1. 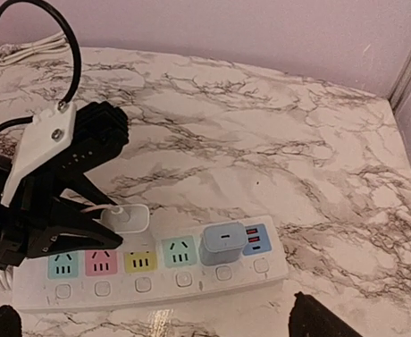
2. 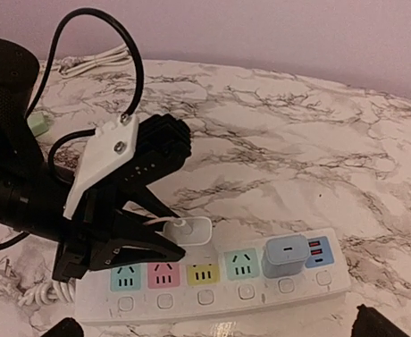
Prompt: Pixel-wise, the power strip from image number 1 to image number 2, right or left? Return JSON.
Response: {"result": "right"}

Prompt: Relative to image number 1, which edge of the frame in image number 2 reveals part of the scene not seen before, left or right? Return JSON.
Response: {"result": "left"}

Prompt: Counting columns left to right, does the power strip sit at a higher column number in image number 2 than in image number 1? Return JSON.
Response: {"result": "yes"}

